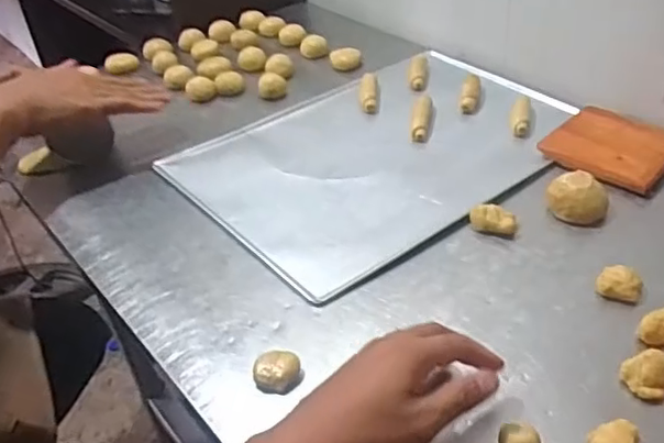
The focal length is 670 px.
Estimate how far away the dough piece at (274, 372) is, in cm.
52.6
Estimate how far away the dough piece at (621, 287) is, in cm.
59.8
